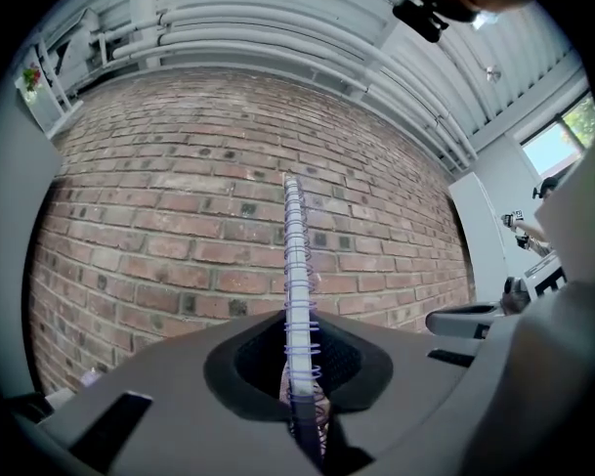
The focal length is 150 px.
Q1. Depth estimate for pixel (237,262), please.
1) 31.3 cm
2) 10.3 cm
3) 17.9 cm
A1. 1)

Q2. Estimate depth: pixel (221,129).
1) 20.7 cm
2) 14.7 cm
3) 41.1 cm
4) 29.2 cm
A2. 3)

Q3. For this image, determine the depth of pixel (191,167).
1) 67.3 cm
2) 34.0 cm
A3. 2)

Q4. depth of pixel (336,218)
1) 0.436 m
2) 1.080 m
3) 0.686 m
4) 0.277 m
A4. 1)

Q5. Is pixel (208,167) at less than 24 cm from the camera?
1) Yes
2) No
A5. 2)

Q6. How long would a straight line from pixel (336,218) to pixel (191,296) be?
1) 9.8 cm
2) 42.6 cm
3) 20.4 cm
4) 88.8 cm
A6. 2)

